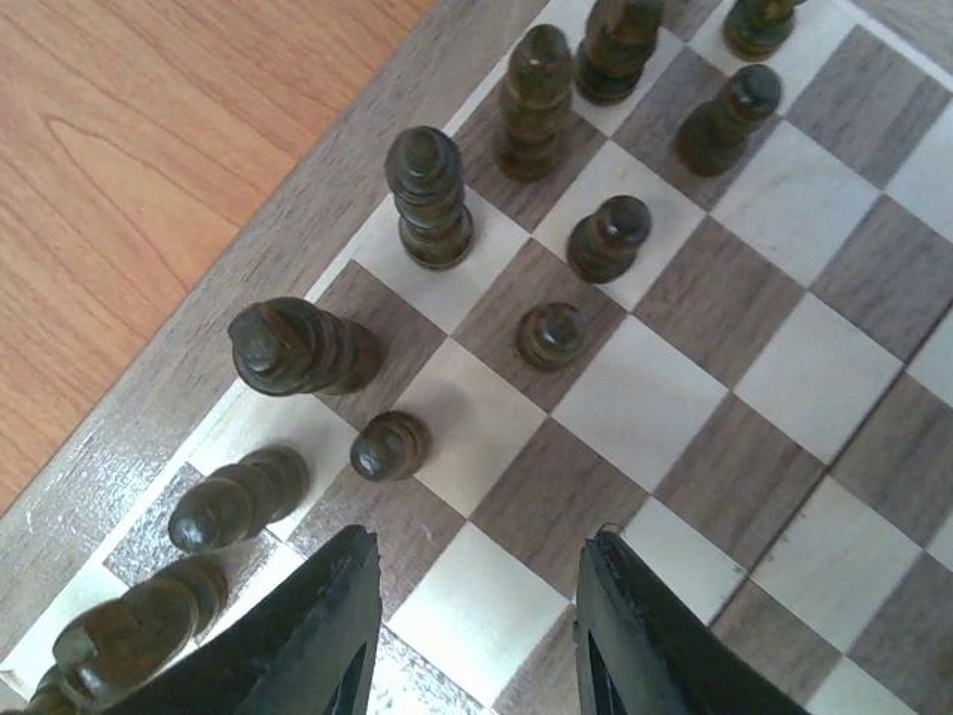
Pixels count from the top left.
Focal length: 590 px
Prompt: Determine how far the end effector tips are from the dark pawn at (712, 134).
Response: 101 millimetres.

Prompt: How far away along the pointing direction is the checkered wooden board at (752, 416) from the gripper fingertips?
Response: 46 millimetres.

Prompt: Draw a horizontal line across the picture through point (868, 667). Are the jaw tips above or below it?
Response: Above.

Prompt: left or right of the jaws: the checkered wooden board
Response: Right.

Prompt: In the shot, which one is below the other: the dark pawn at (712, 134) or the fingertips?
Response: The fingertips.

